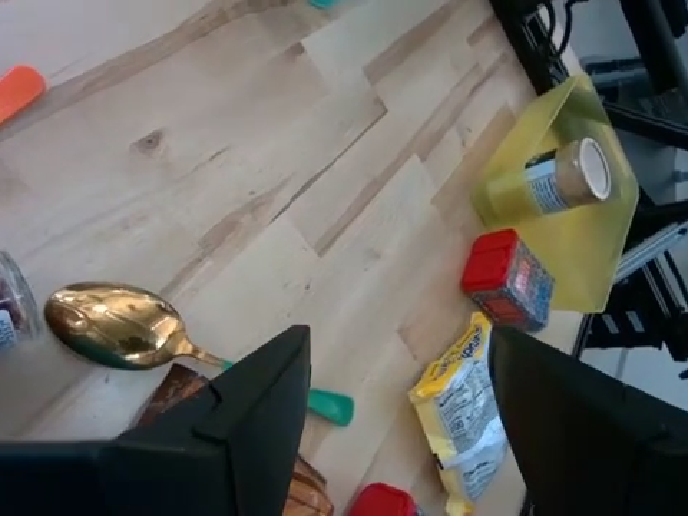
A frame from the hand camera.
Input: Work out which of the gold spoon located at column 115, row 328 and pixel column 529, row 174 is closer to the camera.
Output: gold spoon located at column 115, row 328
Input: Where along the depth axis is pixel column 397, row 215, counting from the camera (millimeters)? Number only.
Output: 398
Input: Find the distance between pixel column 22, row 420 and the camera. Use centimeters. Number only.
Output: 21.6
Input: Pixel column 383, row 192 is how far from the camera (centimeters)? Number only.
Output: 39.1
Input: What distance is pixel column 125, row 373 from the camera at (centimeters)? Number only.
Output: 24.6
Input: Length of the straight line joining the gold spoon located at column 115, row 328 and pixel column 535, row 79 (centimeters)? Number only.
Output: 58.6
